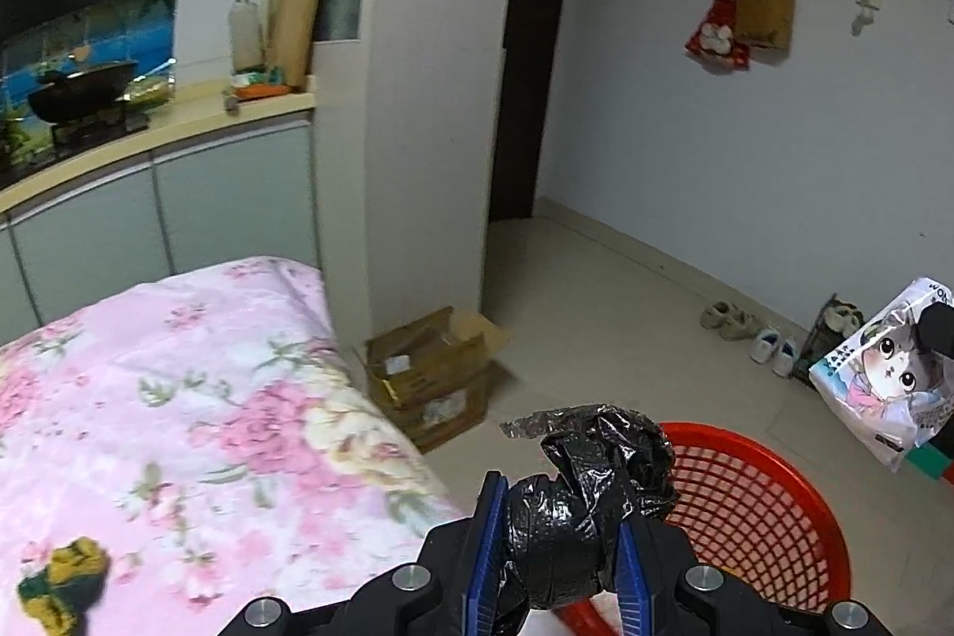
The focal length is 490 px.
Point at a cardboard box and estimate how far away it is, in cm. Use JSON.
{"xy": [430, 366], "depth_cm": 104.0}
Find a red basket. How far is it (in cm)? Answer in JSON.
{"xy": [750, 515], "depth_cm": 36.6}
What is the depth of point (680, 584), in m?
0.073
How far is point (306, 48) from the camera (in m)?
0.798
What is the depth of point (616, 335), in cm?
167.2
